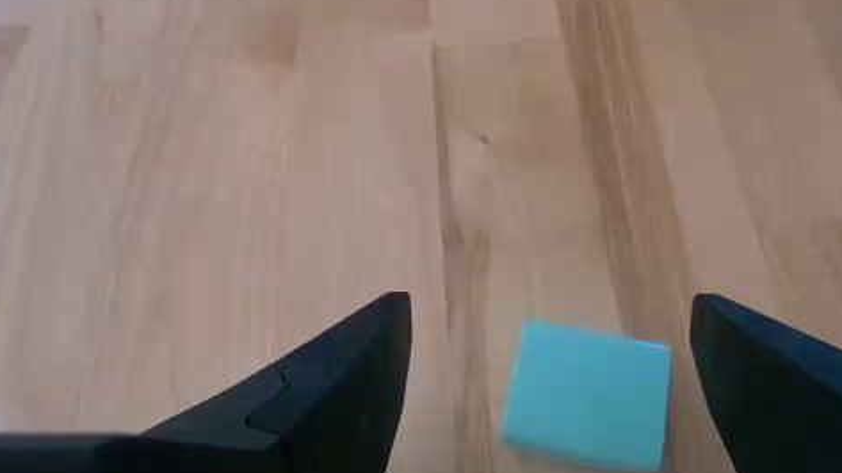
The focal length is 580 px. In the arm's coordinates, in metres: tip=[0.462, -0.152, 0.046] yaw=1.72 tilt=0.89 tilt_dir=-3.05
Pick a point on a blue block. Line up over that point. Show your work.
Blue block: at (586, 409)
Where the gripper would land: (534, 373)
Offset right in the image ≈ 0.011 m
Offset up in the image ≈ -0.009 m
Image right, in the arm's axes = (cos(yaw), sin(yaw)) = (cos(1.72), sin(1.72)) = (-0.149, 0.989)
Image up, in the arm's axes = (-sin(yaw), cos(yaw)) = (-0.989, -0.149)
Move = offset right * image right + offset up * image up = 0.011 * (-0.149, 0.989) + (-0.009) * (-0.989, -0.149) = (0.007, 0.012) m
Target = tip + move = (0.462, -0.152) + (0.007, 0.012) = (0.469, -0.140) m
Distance to move = sqrt(0.007^2 + 0.012^2) = 0.014 m
Lined up already (within 0.02 m)? 0.014 < 0.02, so yes
